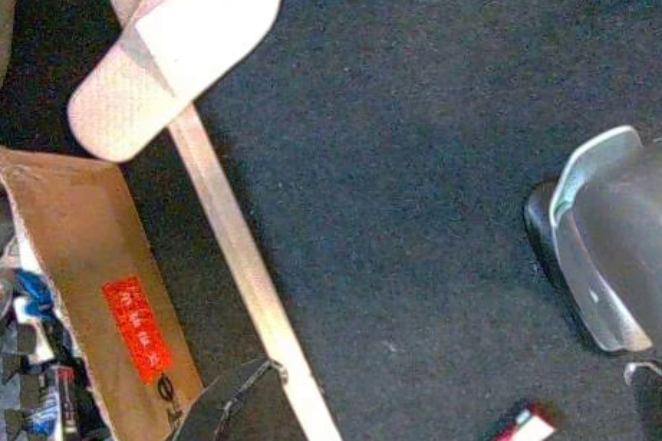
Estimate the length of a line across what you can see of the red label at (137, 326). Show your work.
True size ≈ 9.2 cm
Edge pixels: (118, 281), (159, 375)
Apparent size = √((159 - 118)² + (375 - 281)²) = 103 px
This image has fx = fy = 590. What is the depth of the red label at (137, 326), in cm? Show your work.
Depth = focal length × true size / apparent size = 590 × 9.2 / 103 = 52.7 cm
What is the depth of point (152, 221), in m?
0.60
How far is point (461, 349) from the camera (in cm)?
61.7
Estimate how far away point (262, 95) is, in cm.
58.9
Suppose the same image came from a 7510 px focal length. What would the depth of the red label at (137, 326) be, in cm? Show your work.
Depth = focal length × true size / apparent size = 7510 × 9.2 / 103 = 670.8 cm
